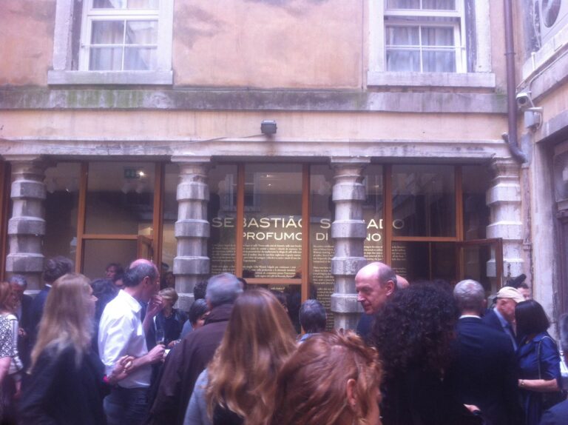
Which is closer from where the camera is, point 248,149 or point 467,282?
point 467,282

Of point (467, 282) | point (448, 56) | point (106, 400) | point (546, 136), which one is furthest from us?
point (448, 56)

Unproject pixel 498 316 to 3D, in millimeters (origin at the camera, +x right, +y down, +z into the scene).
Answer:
(2115, 1027, 5445)

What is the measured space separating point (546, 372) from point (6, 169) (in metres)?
7.71

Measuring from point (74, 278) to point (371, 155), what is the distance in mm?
5103

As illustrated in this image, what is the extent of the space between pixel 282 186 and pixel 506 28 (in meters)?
3.93

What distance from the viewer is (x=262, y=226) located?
8375mm

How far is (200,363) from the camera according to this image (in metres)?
3.03

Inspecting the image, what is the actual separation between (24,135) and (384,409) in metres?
6.93

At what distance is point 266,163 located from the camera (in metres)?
8.31

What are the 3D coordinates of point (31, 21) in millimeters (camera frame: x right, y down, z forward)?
(-3661, -2771, 7988)

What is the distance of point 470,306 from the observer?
3.53 m

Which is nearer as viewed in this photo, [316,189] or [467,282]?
[467,282]

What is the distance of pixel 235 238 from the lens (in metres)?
8.34

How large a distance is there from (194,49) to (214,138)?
134cm

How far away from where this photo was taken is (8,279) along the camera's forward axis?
7.31 meters

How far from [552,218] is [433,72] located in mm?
2567

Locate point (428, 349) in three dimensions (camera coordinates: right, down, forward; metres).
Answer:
(0.71, 0.67, 2.72)

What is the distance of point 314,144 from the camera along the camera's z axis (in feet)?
25.4

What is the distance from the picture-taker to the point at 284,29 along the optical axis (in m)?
7.97

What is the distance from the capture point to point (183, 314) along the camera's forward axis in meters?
6.77

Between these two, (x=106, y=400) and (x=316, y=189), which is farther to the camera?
(x=316, y=189)

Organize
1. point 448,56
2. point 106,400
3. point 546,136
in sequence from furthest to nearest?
1. point 448,56
2. point 546,136
3. point 106,400
